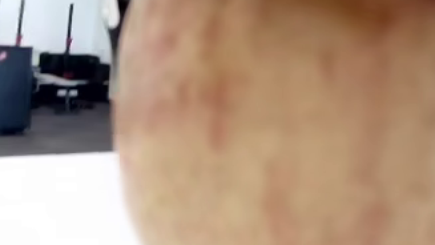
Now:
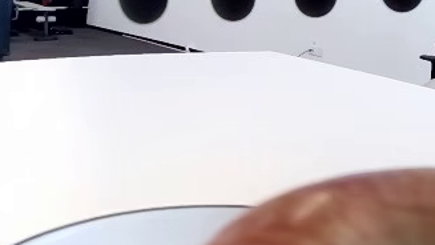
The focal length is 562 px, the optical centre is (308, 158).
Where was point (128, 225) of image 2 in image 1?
out of view
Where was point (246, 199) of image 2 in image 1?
out of view
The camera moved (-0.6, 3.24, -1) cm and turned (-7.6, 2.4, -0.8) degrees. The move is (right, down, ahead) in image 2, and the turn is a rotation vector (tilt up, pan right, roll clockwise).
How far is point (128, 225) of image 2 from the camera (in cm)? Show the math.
Match in image 1: out of view, so can't triangulate
Depth by eye ≈ 16.3 cm
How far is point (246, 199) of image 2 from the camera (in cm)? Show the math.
Match in image 1: out of view, so can't triangulate
Depth by eye ≈ 28.6 cm
